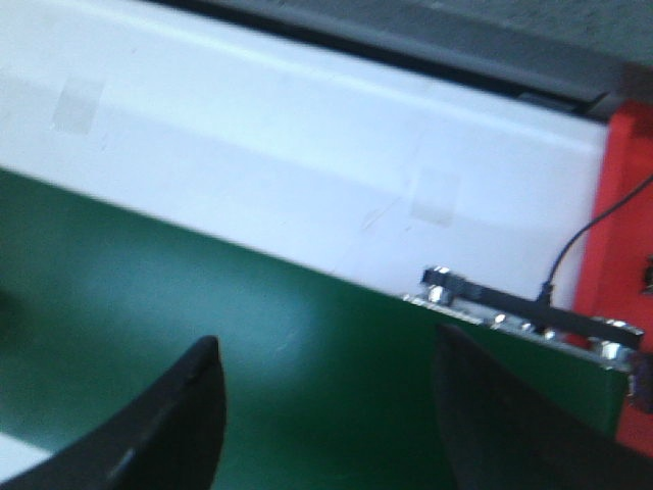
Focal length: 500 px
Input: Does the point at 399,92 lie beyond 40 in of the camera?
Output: nope
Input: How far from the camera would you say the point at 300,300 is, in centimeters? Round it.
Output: 28 cm
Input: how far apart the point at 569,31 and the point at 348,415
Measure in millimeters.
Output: 241 mm
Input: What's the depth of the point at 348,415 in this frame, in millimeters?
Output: 274 mm
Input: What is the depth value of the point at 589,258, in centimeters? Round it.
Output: 31 cm
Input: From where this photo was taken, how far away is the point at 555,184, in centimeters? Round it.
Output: 35 cm
